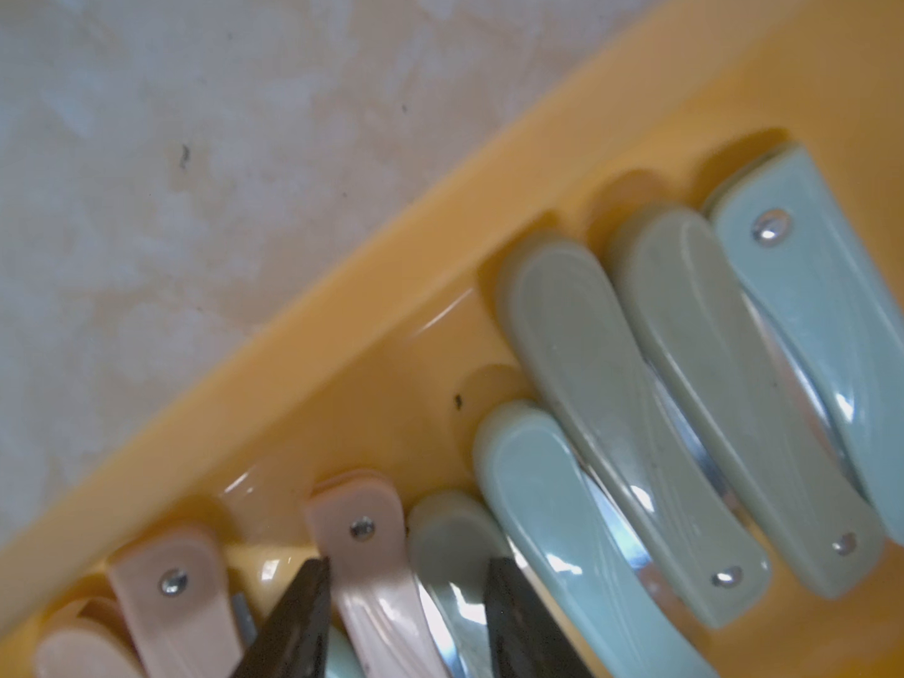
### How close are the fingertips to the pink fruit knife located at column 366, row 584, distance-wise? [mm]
7 mm

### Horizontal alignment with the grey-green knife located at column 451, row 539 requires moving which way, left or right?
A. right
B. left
A

